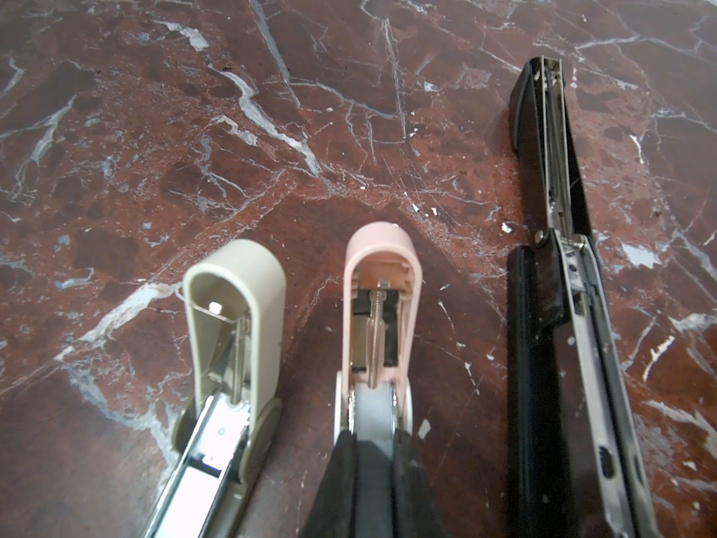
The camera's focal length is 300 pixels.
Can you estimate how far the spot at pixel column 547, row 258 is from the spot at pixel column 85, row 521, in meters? approximately 0.204m
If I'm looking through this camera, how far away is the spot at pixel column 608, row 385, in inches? approximately 4.2in
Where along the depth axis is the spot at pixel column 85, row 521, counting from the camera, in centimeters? approximately 11.0cm
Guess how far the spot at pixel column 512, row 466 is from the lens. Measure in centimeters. approximately 11.8cm
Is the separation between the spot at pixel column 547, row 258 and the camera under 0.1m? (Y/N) N
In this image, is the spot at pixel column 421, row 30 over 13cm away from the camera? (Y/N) Y
